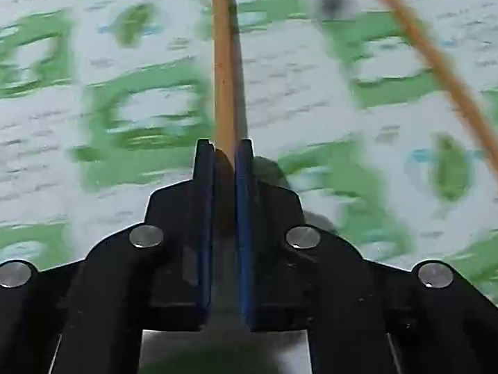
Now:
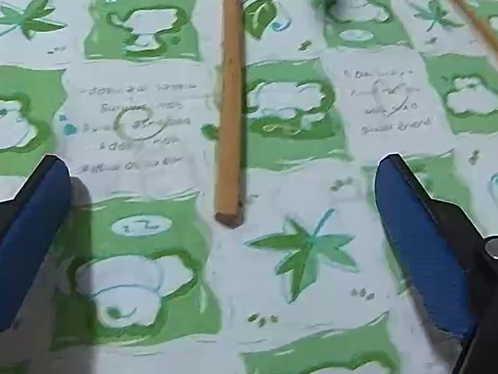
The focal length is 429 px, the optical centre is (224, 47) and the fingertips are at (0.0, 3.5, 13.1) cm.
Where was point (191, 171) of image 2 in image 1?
[60, 195]
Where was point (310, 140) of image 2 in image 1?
[182, 147]
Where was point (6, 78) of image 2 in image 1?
out of view
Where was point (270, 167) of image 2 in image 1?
[135, 181]
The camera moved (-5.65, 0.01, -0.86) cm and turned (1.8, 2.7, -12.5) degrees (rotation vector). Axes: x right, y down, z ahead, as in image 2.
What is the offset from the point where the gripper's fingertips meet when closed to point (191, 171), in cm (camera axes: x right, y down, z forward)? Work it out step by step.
Match in image 1: (60, 195)
Lens distortion: too large to triangulate
Depth by eye ~ 12.4 cm
Right of the camera = (x - centre x) * depth / focal length = (191 - 224) * 12.4 / 429 = -1.0 cm
Down from the camera = (y - centre y) * depth / focal length = (171 - 47) * 12.4 / 429 = 3.6 cm
Offset = (right, down, depth) - fingertips = (-1.0, 3.6, 12.4) - (0.0, 3.5, 13.1) = (-1.0, 0.1, -0.7) cm
If I closed now, would that point be between the fingertips? yes
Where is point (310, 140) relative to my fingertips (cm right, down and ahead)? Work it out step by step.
Match in image 1: (182, 147)
Lens distortion: small
Without the rotation = (182, 147) rotated by (-1.8, -2.7, 12.5) degrees = (139, 148)
Shift in x = 139 - 310 = -171 px
Pixels from centre = 139 - 224 = -85 px
Depth = (focal length * move right - pixels from centre * move ahead) / shift = (429 * (-5.65) - (-85) * (-0.86)) / (-171) = (-2423.85 - 73.1) / (-171) = -2496.95 / (-171) = 14.6 cm
Right of the camera ~ 3.0 cm
Down from the camera ~ 3.3 cm
Offset = (right, down, depth) - fingertips = (3.0, 3.3, 14.6) - (0.0, 3.5, 13.1) = (3.0, -0.2, 1.5) cm
If I closed now, would that point be between the fingertips? no
